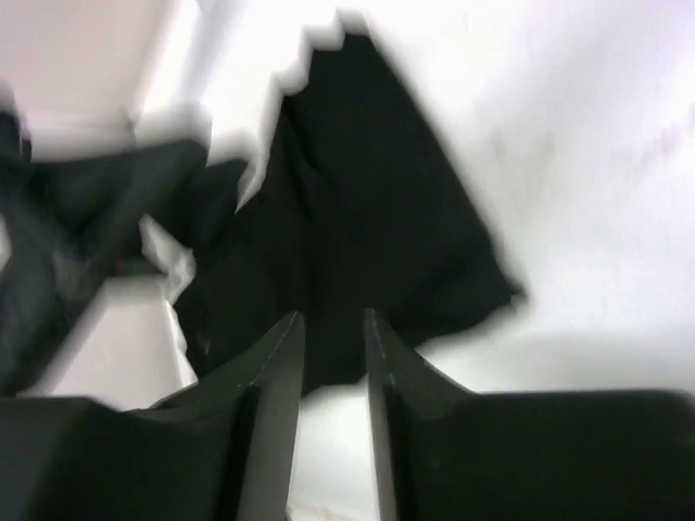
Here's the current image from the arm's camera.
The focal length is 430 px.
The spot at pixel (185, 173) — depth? 21.8 cm.
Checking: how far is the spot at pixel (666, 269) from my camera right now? 20.0 cm.
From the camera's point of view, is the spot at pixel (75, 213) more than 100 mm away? Yes.
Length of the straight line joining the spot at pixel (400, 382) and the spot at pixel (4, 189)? 20.6 cm.
